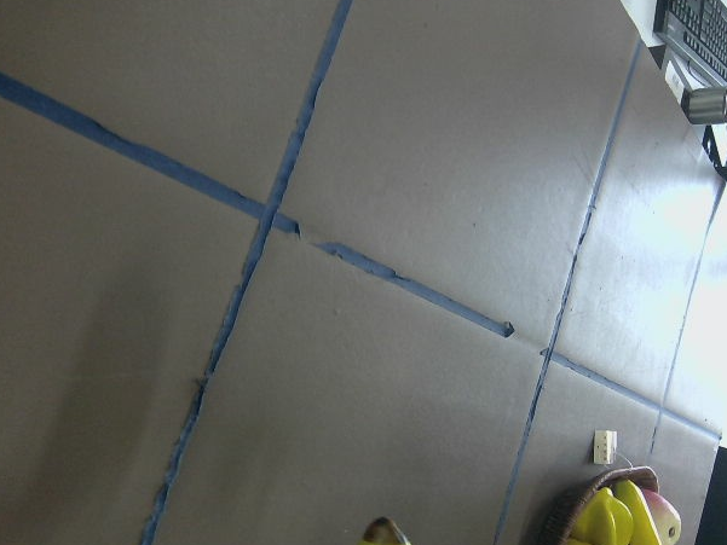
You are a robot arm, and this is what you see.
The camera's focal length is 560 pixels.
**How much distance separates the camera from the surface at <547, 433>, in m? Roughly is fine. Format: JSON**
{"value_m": 0.63}

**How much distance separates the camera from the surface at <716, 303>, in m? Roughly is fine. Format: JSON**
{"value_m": 1.01}

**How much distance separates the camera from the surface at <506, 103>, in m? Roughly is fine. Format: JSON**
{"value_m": 0.50}

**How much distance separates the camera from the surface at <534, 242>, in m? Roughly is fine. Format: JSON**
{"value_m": 0.56}

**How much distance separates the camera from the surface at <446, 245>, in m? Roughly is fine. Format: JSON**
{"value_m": 0.47}

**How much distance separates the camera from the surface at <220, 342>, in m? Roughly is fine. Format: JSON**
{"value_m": 0.34}

